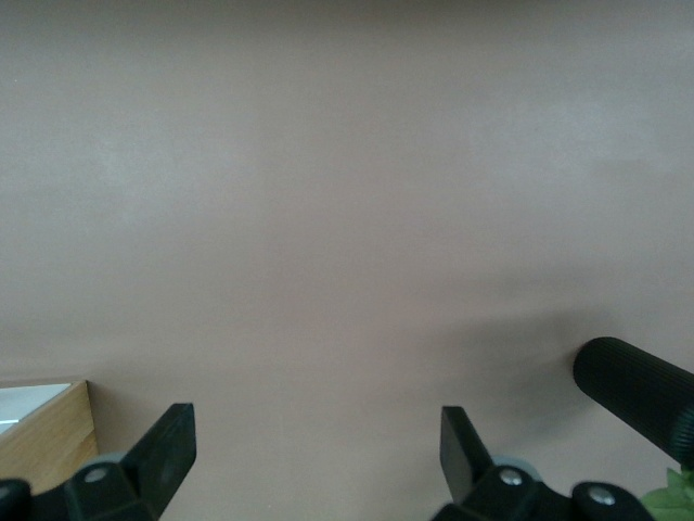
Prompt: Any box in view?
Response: Yes.

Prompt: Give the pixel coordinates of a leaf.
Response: column 672, row 503

